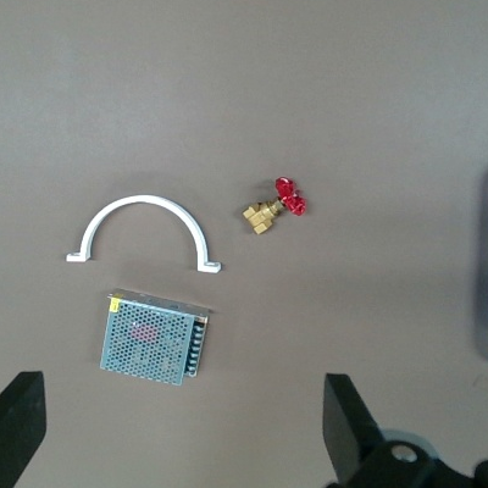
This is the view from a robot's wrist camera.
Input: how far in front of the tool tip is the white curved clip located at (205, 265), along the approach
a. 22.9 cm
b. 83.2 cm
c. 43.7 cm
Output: c
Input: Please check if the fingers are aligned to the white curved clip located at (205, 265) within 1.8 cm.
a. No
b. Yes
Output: a
